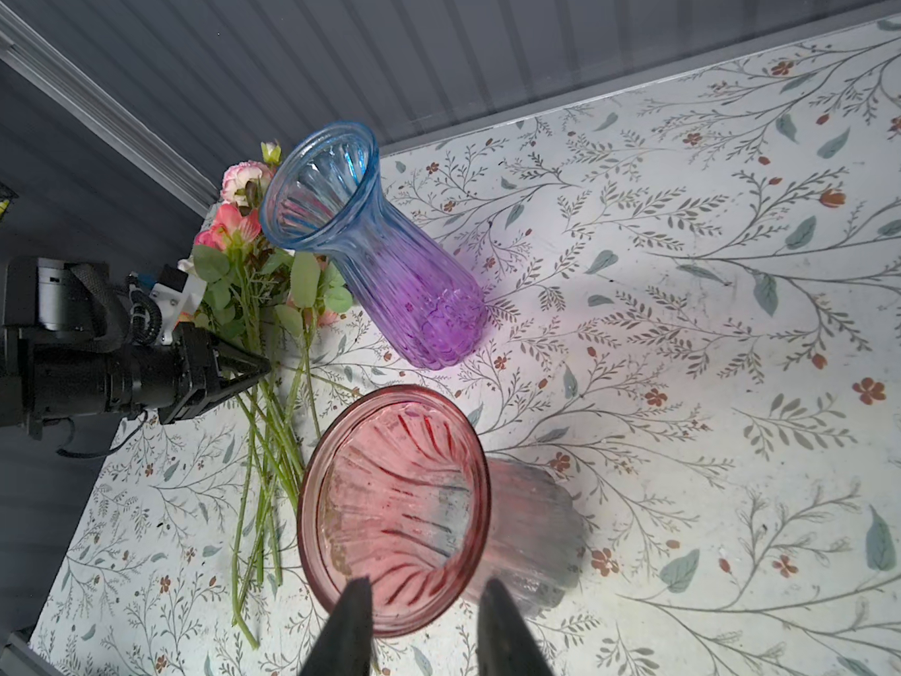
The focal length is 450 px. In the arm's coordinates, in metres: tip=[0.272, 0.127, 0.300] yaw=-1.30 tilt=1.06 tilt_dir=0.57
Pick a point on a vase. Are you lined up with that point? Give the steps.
Vase: pixel (406, 295)
Going straight down, the gripper lands at: (606, 612)
Gap right in the image ≈ -0.098 m
Gap up in the image ≈ 0.215 m
Image right, in the arm's axes = (cos(yaw), sin(yaw)) = (cos(-1.30), sin(-1.30)) = (0.267, -0.964)
Image up, in the arm's axes = (-sin(yaw), cos(yaw)) = (0.964, 0.267)
Move = gap right · image right + gap up · image up = -0.098 · (0.267, -0.964) + 0.215 · (0.964, 0.267) = (0.181, 0.152) m
Goal = tip + move = (0.272, 0.127) + (0.181, 0.152) = (0.453, 0.279) m
Distance to move = √(0.181² + 0.152²) = 0.236 m
Lined up (within 0.02 m)? 0.236 ≥ 0.02, so no
